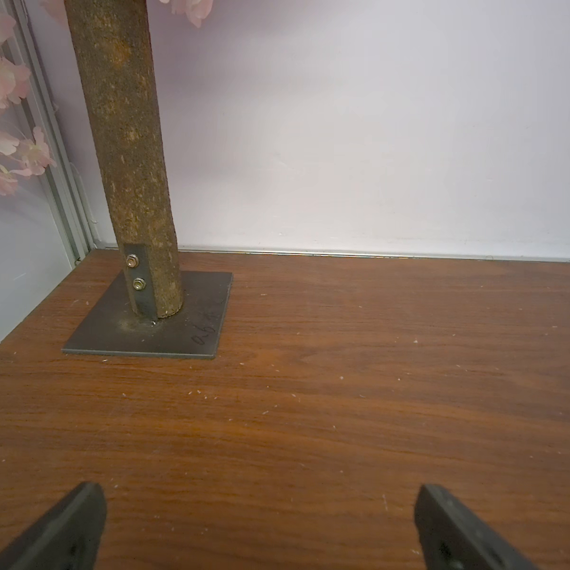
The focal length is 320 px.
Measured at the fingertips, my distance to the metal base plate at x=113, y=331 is 26 cm.
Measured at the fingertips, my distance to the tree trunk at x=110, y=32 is 25 cm.
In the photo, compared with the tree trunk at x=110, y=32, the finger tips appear lower.
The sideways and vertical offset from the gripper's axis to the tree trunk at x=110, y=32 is 9 cm to the left and 14 cm up.
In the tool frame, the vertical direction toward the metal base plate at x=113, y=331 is down.
